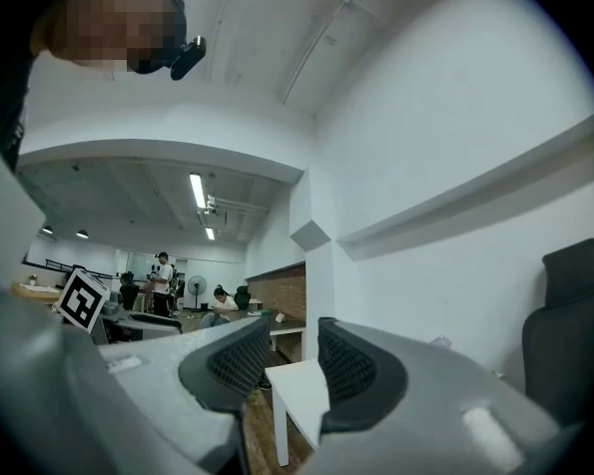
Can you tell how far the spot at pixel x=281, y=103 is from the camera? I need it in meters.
1.51 meters
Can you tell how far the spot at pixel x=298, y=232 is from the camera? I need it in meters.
1.26 meters
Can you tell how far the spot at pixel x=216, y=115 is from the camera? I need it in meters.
1.07 meters
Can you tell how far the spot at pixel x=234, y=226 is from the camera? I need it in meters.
4.98 meters
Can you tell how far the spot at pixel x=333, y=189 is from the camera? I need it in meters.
1.18 meters
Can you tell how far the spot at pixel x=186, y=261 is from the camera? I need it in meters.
4.92 meters
